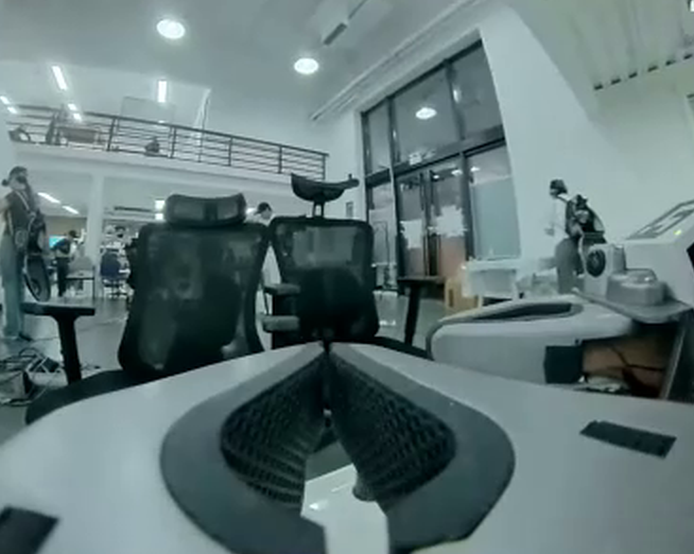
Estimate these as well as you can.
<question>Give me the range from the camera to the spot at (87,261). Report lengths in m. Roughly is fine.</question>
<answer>About 3.89m.</answer>
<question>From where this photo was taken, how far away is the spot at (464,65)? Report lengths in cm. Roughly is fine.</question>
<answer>It's 412cm away.</answer>
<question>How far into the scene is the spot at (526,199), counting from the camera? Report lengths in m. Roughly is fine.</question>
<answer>The spot at (526,199) sits about 3.52m away.</answer>
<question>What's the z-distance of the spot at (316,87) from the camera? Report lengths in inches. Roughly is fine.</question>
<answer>242in or so.</answer>
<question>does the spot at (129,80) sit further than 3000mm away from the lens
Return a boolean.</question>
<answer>true</answer>
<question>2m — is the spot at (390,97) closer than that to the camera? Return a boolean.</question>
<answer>false</answer>
